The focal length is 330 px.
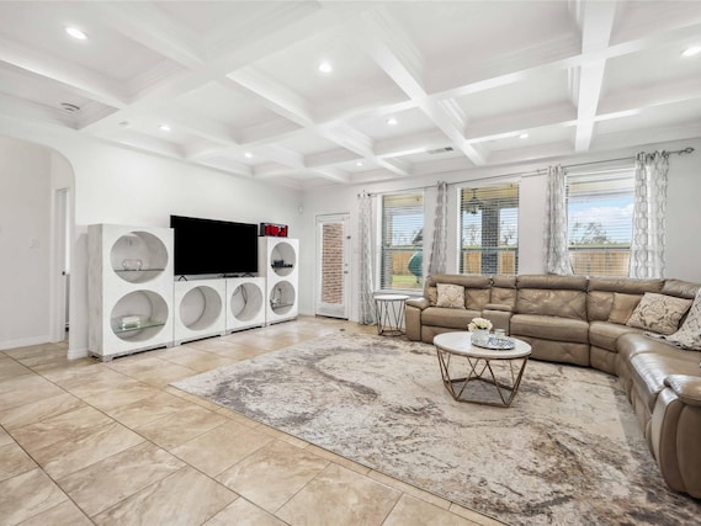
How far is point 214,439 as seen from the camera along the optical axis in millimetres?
2196

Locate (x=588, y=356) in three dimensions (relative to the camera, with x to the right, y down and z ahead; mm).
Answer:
(2670, 1049, 3536)

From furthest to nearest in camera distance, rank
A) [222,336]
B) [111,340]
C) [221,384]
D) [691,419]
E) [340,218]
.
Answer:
1. [340,218]
2. [222,336]
3. [111,340]
4. [221,384]
5. [691,419]

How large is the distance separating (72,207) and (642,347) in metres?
6.08

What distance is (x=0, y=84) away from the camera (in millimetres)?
3164

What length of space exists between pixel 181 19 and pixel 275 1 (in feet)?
2.41

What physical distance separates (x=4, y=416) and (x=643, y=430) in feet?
14.9

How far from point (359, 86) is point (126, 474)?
336 centimetres

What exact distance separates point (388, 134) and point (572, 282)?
309 cm

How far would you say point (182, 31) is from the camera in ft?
7.79

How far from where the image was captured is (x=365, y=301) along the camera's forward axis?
6024 mm

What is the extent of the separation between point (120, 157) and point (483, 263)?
5.37 m

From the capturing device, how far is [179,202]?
197 inches

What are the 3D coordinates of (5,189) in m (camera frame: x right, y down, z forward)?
(-4.33, -0.93, 4.29)

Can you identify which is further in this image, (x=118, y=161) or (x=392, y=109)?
(x=118, y=161)

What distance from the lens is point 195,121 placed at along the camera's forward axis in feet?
12.6

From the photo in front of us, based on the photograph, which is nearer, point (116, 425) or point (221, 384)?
point (116, 425)

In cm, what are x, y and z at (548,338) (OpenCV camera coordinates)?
(234, 88, 373)

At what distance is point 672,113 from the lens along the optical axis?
3358 mm

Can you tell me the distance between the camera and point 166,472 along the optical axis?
73.0 inches

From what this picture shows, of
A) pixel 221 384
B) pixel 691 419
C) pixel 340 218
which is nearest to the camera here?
pixel 691 419

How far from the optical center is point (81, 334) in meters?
4.02

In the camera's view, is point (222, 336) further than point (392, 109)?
Yes
